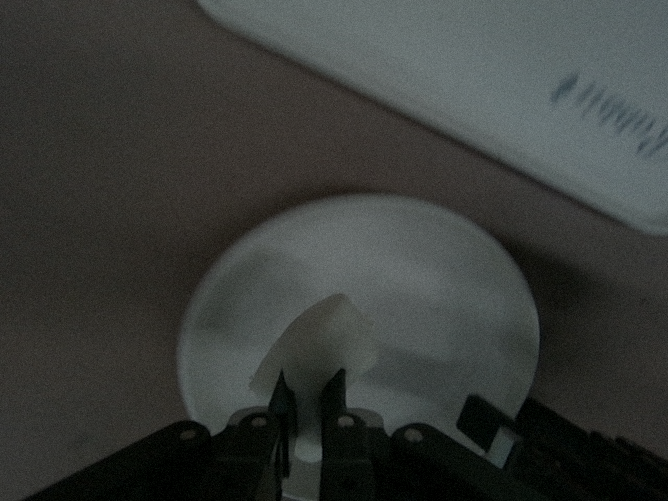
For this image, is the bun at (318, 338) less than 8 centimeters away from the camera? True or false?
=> false
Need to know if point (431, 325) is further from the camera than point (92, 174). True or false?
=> true
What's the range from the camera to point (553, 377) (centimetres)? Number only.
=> 26.5
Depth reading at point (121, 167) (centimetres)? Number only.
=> 19.7
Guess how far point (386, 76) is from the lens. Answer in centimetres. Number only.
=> 18.9
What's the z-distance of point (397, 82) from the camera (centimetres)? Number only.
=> 19.0
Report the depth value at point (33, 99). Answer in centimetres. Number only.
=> 18.3
